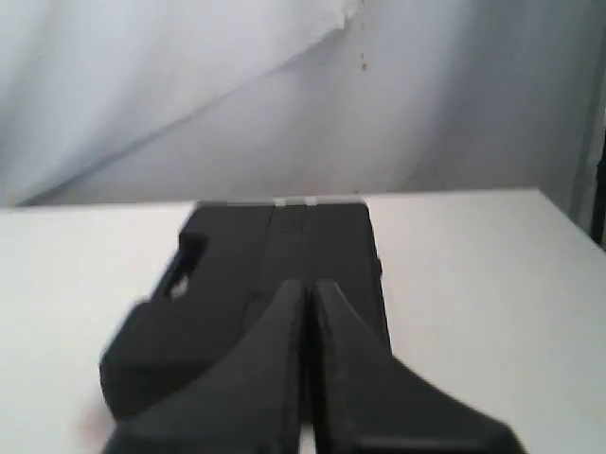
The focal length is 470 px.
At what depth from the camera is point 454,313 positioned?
18.04 inches

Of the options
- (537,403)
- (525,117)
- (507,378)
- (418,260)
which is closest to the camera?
(537,403)

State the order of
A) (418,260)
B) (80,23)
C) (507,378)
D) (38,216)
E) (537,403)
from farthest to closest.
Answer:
(80,23), (38,216), (418,260), (507,378), (537,403)

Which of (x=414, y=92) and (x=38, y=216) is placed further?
(x=414, y=92)

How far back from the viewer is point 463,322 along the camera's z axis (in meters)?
0.45

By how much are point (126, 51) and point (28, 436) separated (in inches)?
28.19

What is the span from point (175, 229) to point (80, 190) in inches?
19.02

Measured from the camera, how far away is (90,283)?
543mm

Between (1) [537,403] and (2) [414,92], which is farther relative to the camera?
(2) [414,92]

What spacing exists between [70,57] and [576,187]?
1.06 metres

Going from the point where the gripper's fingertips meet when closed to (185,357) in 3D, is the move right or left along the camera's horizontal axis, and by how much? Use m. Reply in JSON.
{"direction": "left", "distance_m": 0.086}

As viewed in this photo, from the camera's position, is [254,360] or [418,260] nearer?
[254,360]

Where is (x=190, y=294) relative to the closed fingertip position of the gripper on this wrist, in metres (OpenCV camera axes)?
(-0.099, 0.042, 0.288)

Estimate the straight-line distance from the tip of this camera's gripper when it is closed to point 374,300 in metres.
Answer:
0.28

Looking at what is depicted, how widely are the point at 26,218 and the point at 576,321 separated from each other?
28.62 inches

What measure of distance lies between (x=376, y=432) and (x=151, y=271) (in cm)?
53.9

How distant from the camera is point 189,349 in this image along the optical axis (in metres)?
0.35

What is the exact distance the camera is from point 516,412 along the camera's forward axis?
1.156 ft

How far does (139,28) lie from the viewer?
87.1cm

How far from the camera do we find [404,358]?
1.338 feet

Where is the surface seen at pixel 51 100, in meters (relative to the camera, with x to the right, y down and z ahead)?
(-0.490, -0.210, 0.922)

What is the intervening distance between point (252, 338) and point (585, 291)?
1.623 feet

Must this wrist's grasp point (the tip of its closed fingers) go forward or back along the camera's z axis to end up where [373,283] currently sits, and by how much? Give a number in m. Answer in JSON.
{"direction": "forward", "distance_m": 0.292}

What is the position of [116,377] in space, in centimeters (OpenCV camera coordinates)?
(-13.2, 12.2, 33.6)

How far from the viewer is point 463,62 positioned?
90.7 cm

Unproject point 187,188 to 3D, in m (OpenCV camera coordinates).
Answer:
(-0.250, -0.042, 1.015)

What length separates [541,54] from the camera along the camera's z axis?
2.950ft
